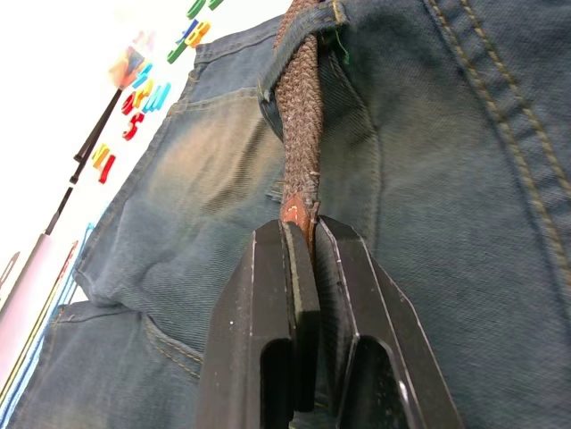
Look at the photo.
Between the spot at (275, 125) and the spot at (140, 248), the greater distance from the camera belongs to the spot at (140, 248).
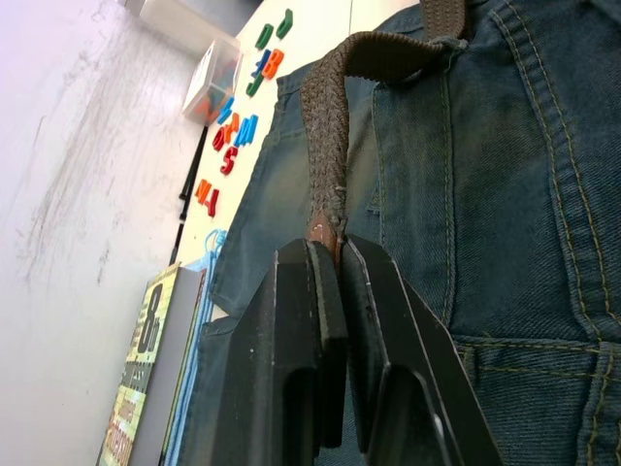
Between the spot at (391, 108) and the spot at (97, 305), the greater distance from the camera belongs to the spot at (97, 305).
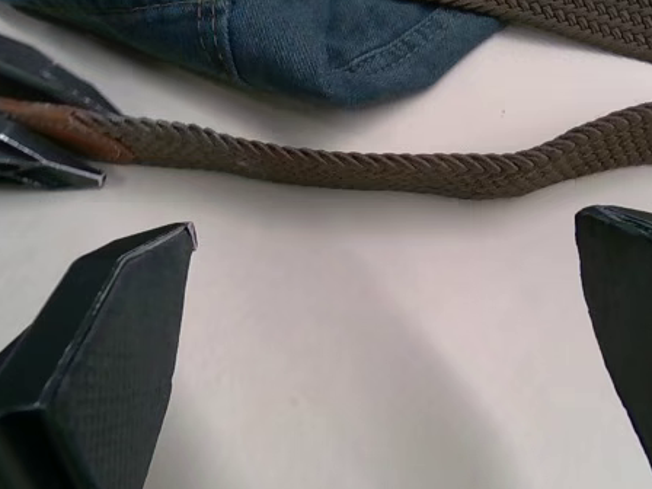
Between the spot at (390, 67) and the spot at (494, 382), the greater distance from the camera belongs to the spot at (390, 67).
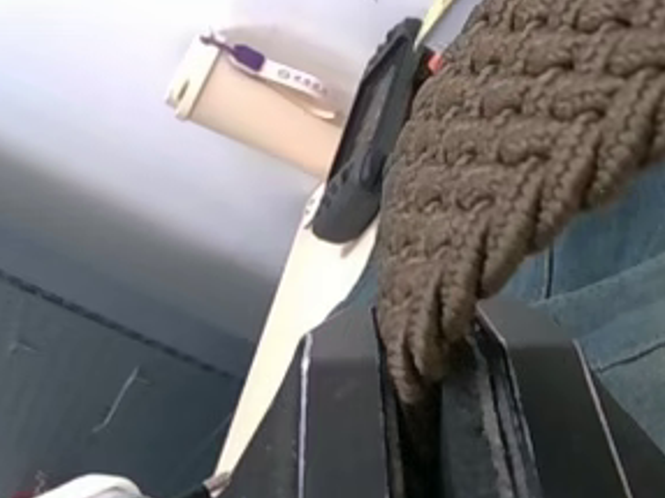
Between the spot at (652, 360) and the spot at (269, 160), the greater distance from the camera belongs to the spot at (269, 160).
